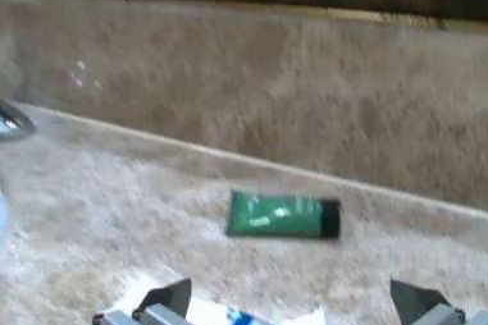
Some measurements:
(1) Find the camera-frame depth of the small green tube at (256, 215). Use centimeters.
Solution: About 36.7 cm from the camera.
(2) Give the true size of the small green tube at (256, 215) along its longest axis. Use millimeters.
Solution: It's about 96 mm long.
